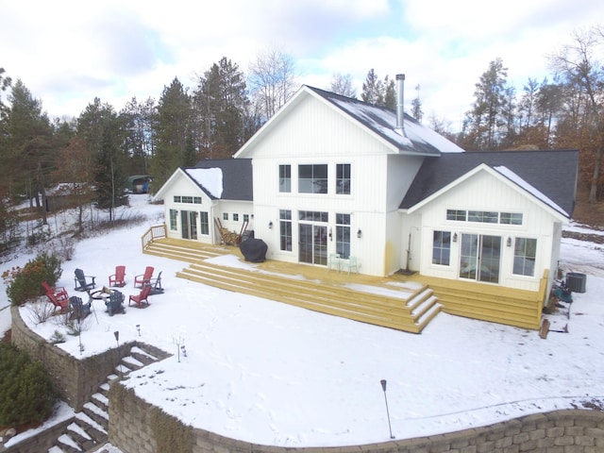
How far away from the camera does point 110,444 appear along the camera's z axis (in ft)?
29.2

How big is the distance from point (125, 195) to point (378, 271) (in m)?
26.6

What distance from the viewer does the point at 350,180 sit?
14523mm

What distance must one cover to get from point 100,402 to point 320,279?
24.7ft

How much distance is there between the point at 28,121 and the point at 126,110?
82.3ft

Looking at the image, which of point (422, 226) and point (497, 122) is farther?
point (497, 122)

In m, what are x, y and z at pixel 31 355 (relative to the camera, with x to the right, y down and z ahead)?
(-7.82, 3.72, 11.41)

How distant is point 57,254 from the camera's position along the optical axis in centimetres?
2081

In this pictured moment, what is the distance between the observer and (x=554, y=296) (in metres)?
12.9

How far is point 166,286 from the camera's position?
1523cm

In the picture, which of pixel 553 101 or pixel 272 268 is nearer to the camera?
pixel 272 268

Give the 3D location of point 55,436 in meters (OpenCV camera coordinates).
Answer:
(-6.03, 5.13, 9.65)

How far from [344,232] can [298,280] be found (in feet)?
8.56

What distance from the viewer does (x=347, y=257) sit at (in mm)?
14984

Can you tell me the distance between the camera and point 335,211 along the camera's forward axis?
49.3 feet

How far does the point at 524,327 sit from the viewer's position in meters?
11.2

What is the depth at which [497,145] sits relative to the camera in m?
42.1

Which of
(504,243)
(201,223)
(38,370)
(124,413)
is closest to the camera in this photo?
(124,413)

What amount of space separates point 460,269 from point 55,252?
20.3 m

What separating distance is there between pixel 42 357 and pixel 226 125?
30.2m

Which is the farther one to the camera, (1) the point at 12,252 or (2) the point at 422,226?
(1) the point at 12,252

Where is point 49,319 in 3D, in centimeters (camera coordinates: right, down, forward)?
(-793, 292, 1239)

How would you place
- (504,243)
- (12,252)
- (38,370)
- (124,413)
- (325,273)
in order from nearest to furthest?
(124,413) < (38,370) < (504,243) < (325,273) < (12,252)
